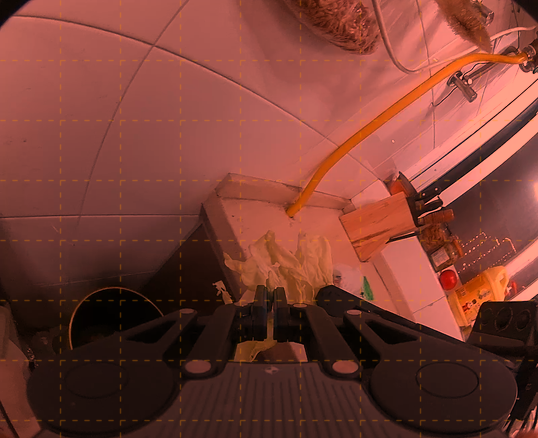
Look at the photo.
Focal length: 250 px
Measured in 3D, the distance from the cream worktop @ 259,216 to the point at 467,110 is 75.5cm.
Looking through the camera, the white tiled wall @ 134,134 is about 22.8cm away.
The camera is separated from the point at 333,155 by 46.7cm.
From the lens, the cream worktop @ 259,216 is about 44.9cm away.
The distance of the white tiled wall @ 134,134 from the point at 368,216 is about 65.3cm.
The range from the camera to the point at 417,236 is 75.1cm.
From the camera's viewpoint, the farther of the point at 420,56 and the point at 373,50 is the point at 420,56.
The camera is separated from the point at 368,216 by 70.7cm.
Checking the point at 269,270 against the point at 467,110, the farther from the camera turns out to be the point at 467,110.
